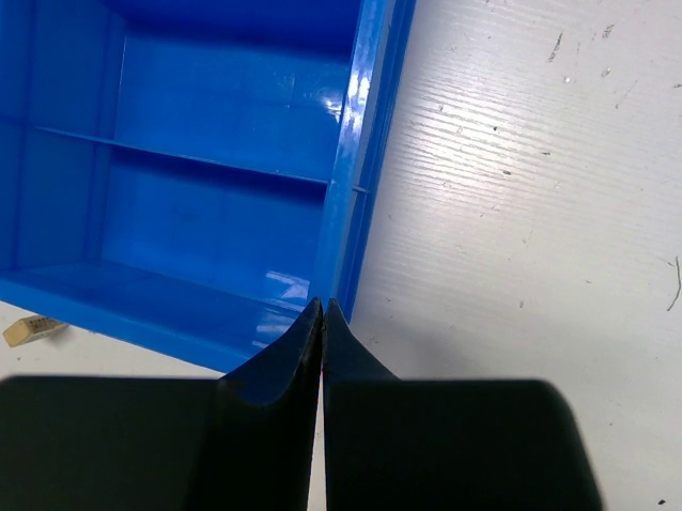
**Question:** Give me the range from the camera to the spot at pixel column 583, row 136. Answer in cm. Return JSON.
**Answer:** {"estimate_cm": 21.9}

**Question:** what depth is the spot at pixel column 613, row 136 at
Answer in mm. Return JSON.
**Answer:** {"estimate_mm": 216}

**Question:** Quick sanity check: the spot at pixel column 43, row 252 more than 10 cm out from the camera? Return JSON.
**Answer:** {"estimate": true}

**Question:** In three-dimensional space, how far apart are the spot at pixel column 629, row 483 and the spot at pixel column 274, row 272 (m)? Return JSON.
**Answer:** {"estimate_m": 0.235}

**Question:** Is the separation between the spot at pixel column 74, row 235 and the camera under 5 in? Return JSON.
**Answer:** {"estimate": false}

